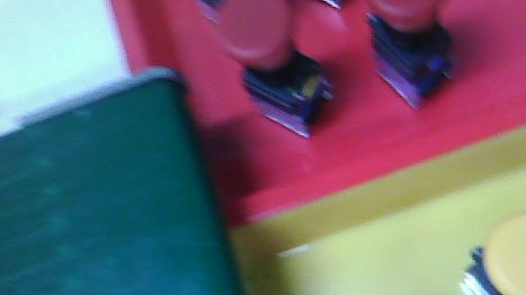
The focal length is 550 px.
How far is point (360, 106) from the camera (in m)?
0.324
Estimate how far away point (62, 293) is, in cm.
24.6
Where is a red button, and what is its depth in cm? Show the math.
Position in the image: (255, 16)
Edges: (220, 31), (291, 26)
Apparent size = sqrt((291 - 220)**2 + (31 - 26)**2) = 71 px
Physical size ~ 3.3 cm
Depth = focal length * physical size / apparent size = 550 * 3.3 / 71 = 25.6 cm
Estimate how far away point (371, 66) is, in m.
0.329
